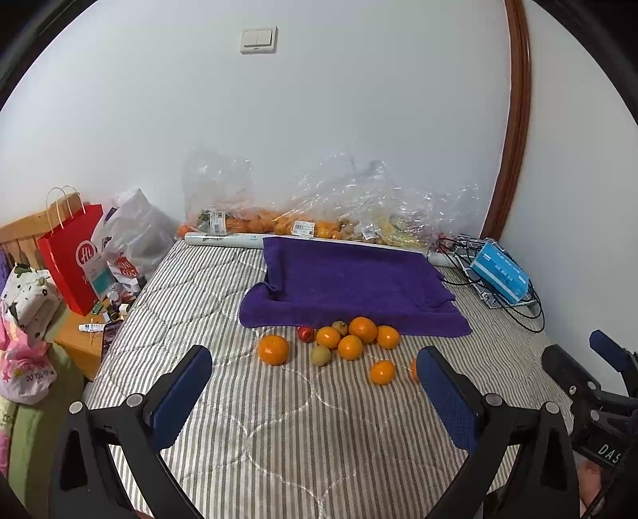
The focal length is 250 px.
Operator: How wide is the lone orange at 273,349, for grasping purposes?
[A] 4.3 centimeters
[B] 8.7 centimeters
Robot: [A] 4.3 centimeters
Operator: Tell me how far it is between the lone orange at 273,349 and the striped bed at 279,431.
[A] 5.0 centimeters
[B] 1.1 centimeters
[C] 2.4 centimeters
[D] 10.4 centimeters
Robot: [D] 10.4 centimeters
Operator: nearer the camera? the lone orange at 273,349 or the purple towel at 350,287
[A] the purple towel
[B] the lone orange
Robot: [B] the lone orange
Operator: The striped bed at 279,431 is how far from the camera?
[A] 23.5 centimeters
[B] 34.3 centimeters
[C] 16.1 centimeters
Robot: [A] 23.5 centimeters
